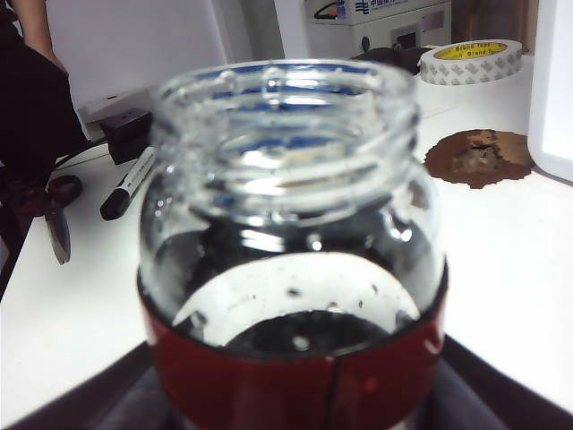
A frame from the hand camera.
> Any idea how far the point at (247, 48) is from the point at (478, 129)?
a. 736.4 cm b. 335.3 cm c. 152.6 cm
b. 335.3 cm
> How far away from the viewer does the point at (478, 129) sit?
a. 55.3 cm b. 35.4 cm c. 22.7 cm d. 86.3 cm
b. 35.4 cm
> From where this photo was taken, how far away is the point at (247, 48)?
a. 476.1 cm b. 339.9 cm
b. 339.9 cm
> Along the viewing direction, how far away is the point at (497, 336)?
a. 17.2 cm b. 36.4 cm
a. 17.2 cm
